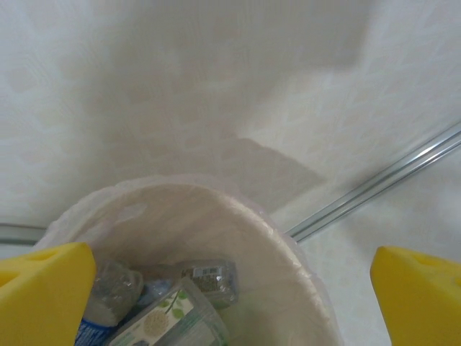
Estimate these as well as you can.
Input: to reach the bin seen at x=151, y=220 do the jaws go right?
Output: no
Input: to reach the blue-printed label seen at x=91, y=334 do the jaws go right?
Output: no
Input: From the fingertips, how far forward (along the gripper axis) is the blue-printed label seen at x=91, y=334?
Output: The blue-printed label seen at x=91, y=334 is 6.5 centimeters ahead.
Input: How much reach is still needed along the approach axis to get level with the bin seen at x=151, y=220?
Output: The bin seen at x=151, y=220: 15.0 centimeters.
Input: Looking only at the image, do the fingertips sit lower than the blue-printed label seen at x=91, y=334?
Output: No.
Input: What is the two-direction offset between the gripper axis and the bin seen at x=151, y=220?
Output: Go 8.1 centimeters left and 10.7 centimeters down.
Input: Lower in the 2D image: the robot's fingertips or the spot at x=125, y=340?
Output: The spot at x=125, y=340 is lower in the 2D image.
